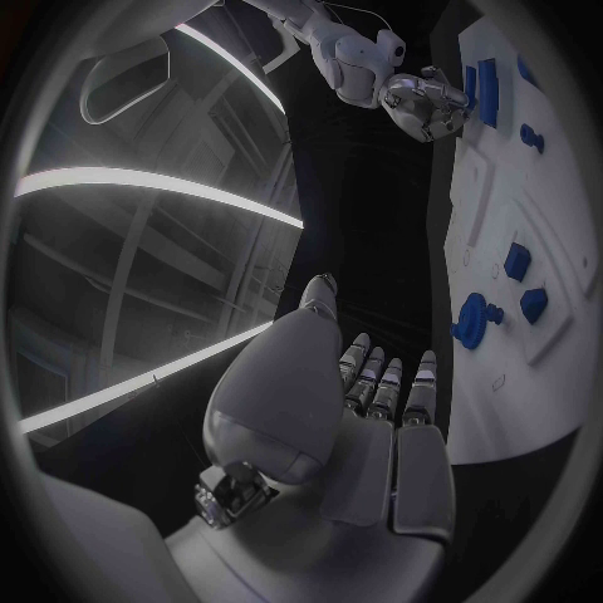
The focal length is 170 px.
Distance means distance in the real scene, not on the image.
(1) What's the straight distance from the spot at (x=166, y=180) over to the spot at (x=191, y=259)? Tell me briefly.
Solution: Somewhere around 3.1 feet.
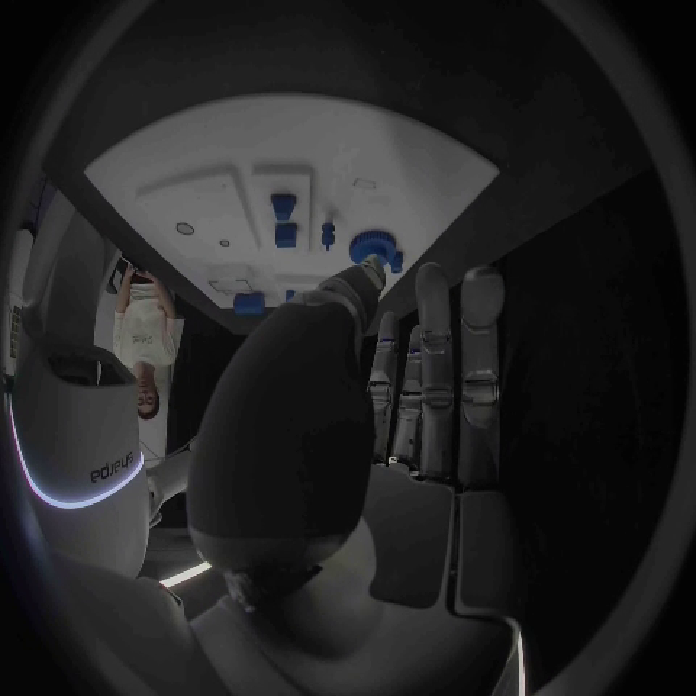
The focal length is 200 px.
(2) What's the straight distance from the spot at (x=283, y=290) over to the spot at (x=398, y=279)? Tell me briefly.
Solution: Somewhere around 0.6 feet.
